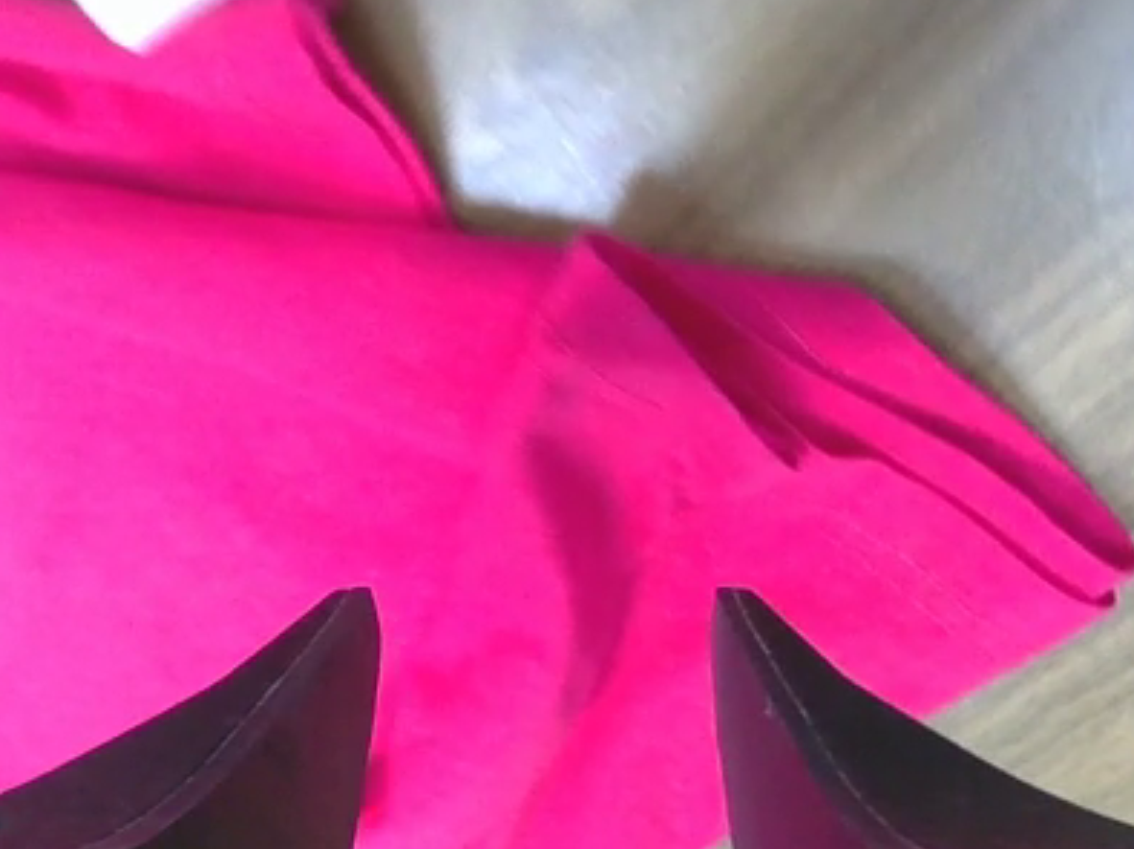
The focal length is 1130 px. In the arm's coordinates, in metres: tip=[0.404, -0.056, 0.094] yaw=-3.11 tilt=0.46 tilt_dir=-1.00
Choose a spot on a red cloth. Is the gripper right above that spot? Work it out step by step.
Red cloth: at (76, 352)
Spot straight below the gripper: (636, 419)
Error right in the picture ≈ -0.124 m
Error up in the picture ≈ -0.002 m
Picture right, in the arm's axes = (cos(yaw), sin(yaw)) = (cos(-3.11), sin(-3.11)) = (-1.000, -0.032)
Picture up, in the arm's axes = (-sin(yaw), cos(yaw)) = (0.032, -1.000)
Move = error right × picture right + error up × picture up = -0.124 × (-1.000, -0.032) + (-0.002) × (0.032, -1.000) = (0.124, 0.006) m
Target = tip + move = (0.404, -0.056) + (0.124, 0.006) = (0.528, -0.050) m
Distance to move = √(0.124² + 0.006²) = 0.124 m
Lined up (within 0.02 m)? 0.124 ≥ 0.02, so no
